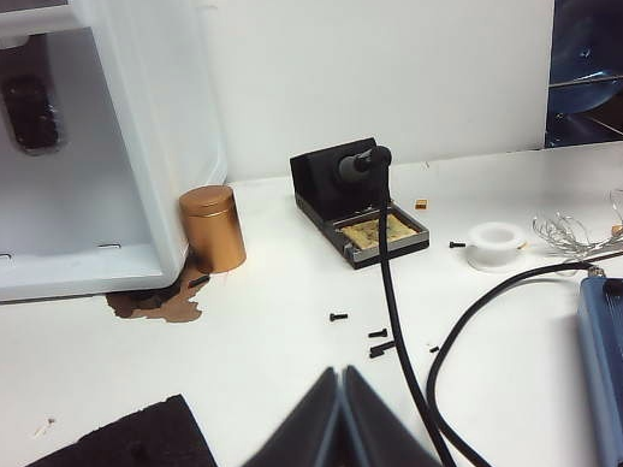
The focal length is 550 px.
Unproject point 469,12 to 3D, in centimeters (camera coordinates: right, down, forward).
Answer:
(17.2, -24.0, 59.3)

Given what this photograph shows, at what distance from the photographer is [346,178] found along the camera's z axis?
0.506m

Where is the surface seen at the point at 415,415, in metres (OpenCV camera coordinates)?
(0.058, 0.102, 0.304)

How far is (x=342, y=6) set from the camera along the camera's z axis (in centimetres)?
59.3

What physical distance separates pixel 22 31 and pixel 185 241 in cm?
18.9

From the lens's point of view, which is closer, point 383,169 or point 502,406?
point 502,406

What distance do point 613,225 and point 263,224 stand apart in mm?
310

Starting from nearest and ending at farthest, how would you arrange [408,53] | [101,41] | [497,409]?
[497,409]
[101,41]
[408,53]

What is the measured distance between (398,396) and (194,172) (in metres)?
0.299

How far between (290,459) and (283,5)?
0.593m

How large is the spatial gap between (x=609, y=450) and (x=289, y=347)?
199 millimetres

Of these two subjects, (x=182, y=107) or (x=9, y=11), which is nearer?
(x=9, y=11)

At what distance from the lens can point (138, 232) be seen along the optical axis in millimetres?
482

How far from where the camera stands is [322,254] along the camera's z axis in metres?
0.470

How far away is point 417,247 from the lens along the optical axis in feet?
1.500

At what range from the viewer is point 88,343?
39.4 centimetres

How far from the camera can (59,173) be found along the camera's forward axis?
45.9 centimetres

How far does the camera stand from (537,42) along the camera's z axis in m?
0.606

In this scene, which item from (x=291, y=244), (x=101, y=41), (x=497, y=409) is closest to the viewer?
(x=497, y=409)

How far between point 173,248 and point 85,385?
4.87 inches

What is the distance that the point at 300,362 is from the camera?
35.3 cm

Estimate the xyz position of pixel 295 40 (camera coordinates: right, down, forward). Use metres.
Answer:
(-0.018, -0.214, 0.610)
